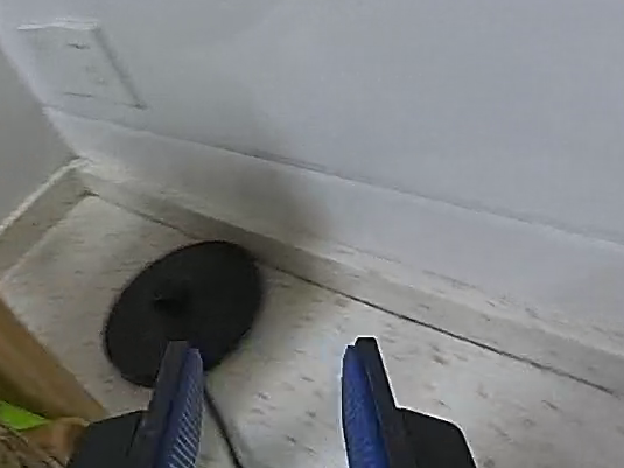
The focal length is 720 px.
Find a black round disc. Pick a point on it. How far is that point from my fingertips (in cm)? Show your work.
Where the fingertips would meet: at (281, 390), depth ≈ 12.9 cm
Black round disc: at (202, 298), depth ≈ 62.7 cm
Forward = object depth − fingertip depth = 62.7 − 12.9 = 49.8 cm
Right of the fingertips ≈ -6.6 cm
Down from the fingertips ≈ 5.7 cm
Straight-line distance = √(forward² + right² + down²) = √(49.8² + (-6.6)² + 5.7²) = 50.6 cm
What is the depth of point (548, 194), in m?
0.36
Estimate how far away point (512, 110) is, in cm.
33.8
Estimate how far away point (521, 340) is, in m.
0.45
